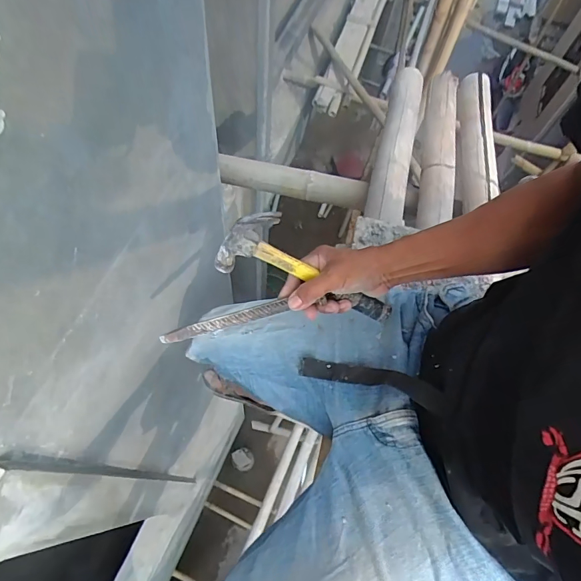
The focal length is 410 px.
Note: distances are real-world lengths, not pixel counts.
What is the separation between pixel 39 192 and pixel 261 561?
435mm

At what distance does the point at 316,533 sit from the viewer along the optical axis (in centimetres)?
44.3

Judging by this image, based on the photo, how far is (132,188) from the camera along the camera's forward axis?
494 mm

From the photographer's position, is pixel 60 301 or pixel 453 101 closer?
pixel 60 301

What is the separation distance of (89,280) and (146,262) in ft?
0.416

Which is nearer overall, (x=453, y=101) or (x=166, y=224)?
(x=166, y=224)

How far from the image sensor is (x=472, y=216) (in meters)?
0.466

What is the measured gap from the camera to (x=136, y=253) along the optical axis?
556 millimetres

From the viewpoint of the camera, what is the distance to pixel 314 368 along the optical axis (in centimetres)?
53.9

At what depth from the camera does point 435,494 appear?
1.362 ft

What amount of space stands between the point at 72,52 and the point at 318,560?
1.742 ft

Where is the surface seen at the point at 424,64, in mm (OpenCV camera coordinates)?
(639, -1080, 2083)

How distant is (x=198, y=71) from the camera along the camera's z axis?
1.746 feet

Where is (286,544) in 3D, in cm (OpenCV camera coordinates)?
(-0.4, 28.3, 44.3)

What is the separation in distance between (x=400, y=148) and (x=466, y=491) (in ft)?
2.342

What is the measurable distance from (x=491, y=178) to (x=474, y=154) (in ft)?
0.297

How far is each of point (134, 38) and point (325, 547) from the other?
21.68 inches

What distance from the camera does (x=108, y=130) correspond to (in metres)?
0.416

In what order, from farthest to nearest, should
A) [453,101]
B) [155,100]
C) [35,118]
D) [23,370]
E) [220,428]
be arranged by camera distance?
[220,428]
[453,101]
[155,100]
[23,370]
[35,118]

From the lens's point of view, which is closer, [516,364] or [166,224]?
[516,364]

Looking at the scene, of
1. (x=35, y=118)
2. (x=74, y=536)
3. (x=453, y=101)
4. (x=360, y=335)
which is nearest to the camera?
(x=35, y=118)

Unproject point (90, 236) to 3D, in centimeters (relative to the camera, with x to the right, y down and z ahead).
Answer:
(-22.2, -6.0, 45.0)

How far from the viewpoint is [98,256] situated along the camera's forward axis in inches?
18.64
